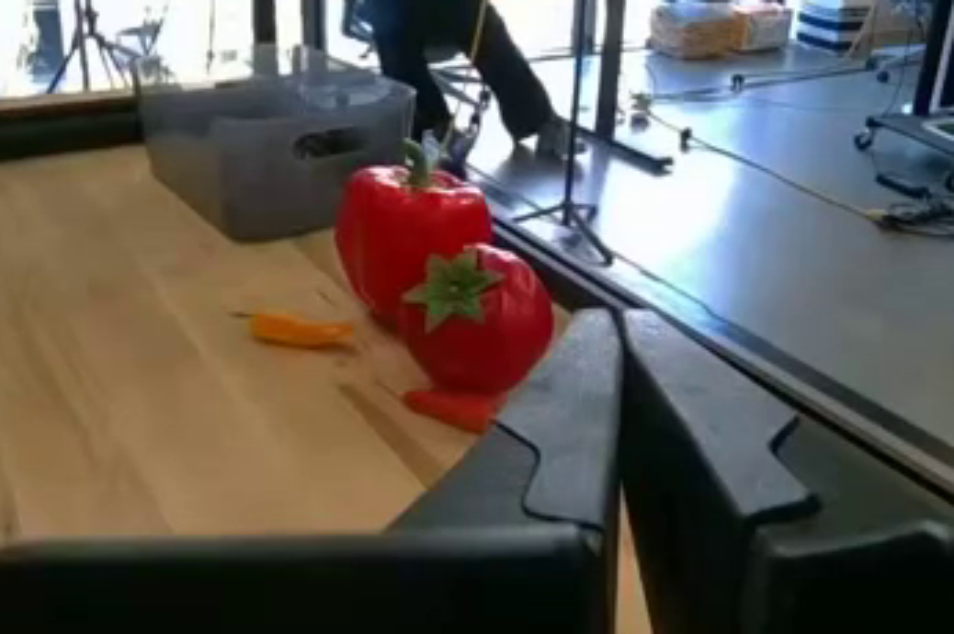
Along where the gripper points, the separation between its tips and the red bell pepper at (414, 216) is 12.7 inches.
With respect to the fingers, the red bell pepper at (414, 216) is located on the left.
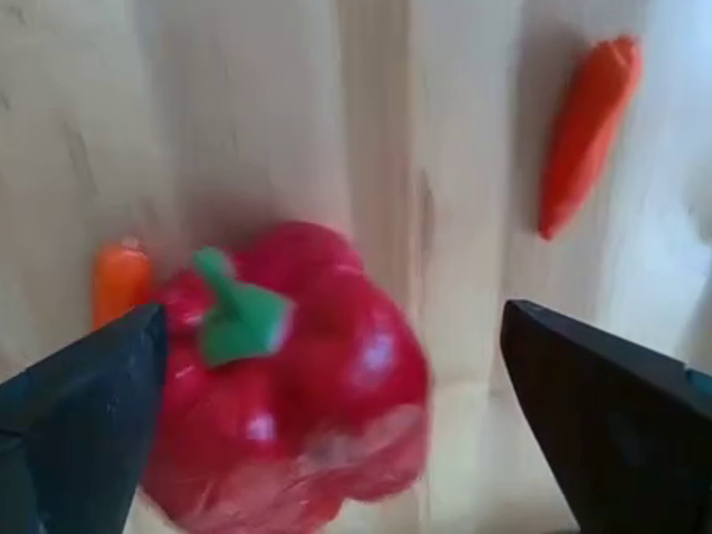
With respect to the fingers, the red pepper at (292, 435) is located on the left.
